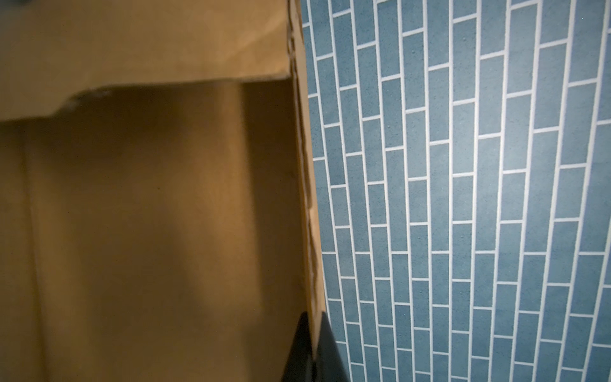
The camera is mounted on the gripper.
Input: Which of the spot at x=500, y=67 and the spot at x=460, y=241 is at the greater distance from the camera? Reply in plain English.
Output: The spot at x=460, y=241, I'd say.
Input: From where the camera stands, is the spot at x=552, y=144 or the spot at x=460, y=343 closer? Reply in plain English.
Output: The spot at x=552, y=144 is nearer.
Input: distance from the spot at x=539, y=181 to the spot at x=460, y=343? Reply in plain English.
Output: roughly 14.6 inches
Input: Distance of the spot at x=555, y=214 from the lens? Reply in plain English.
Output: Close to 15.6 inches.
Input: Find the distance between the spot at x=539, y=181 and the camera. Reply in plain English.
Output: Roughly 15.4 inches.
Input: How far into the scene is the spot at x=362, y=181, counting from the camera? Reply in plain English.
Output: 18.7 inches, roughly.
